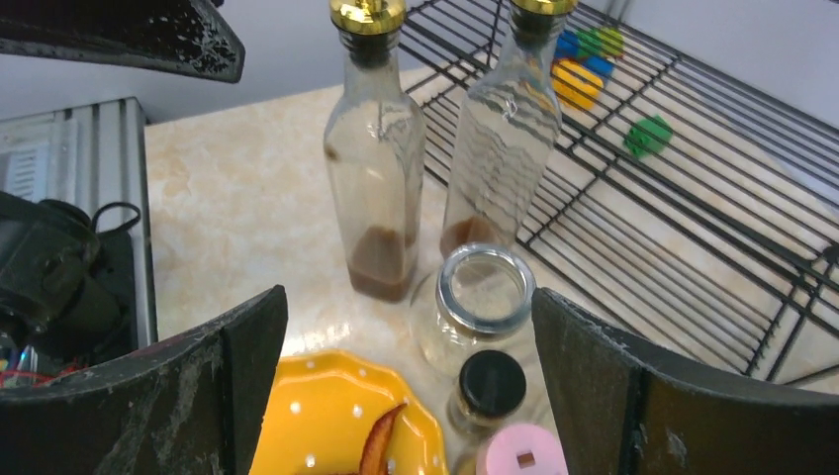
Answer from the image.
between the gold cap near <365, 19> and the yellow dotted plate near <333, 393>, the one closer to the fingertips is the gold cap.
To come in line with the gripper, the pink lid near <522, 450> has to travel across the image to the left.
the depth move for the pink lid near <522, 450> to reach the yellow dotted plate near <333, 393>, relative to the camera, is farther
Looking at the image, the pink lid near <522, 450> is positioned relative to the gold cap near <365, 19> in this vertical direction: down.
